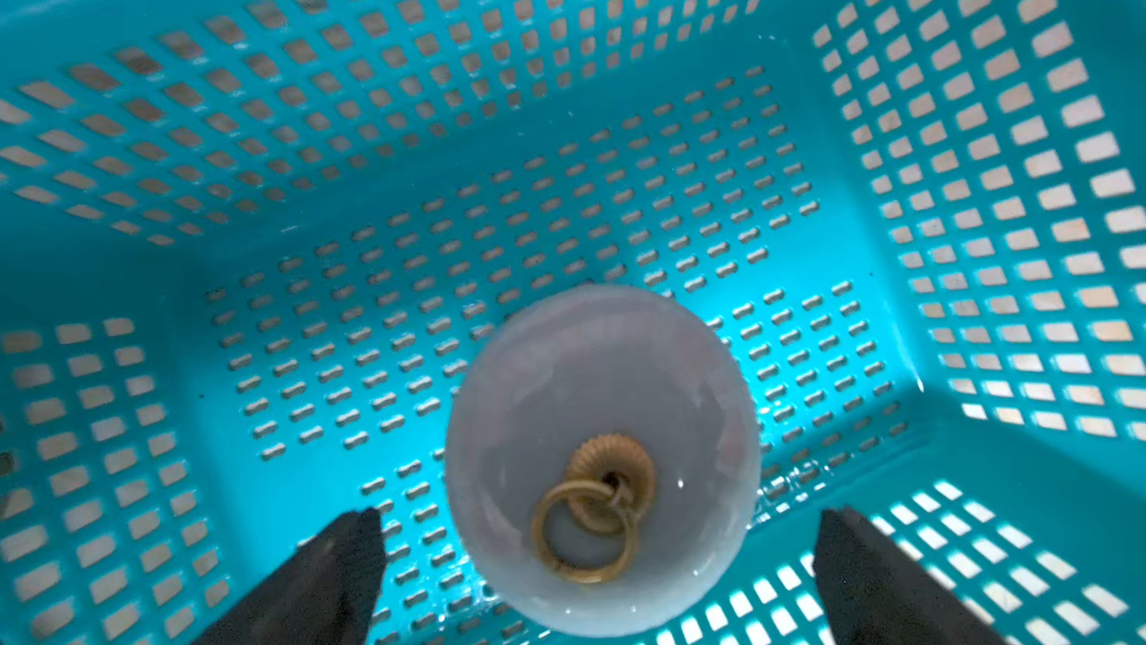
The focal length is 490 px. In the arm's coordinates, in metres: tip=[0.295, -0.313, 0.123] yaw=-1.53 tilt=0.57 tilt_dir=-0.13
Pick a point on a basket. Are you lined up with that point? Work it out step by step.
Basket: pixel (823, 85)
Going straight down, the gripper lands at: (589, 507)
Gap right in the image: about 0.111 m
Gap up in the image: about 0.132 m
Image right, in the arm's axes = (cos(yaw), sin(yaw)) = (cos(-1.53), sin(-1.53)) = (0.041, -0.999)
Image up, in the arm's axes = (-sin(yaw), cos(yaw)) = (0.999, 0.041)
Move = gap right * image right + gap up * image up = 0.111 * (0.041, -0.999) + 0.132 * (0.999, 0.041) = (0.136, -0.105) m
Target = tip + move = (0.295, -0.313) + (0.136, -0.105) = (0.431, -0.418) m
Distance to move = sqrt(0.136^2 + (-0.105)^2) = 0.172 m
Lined up (within 0.02 m)? 0.172 >= 0.02, so no
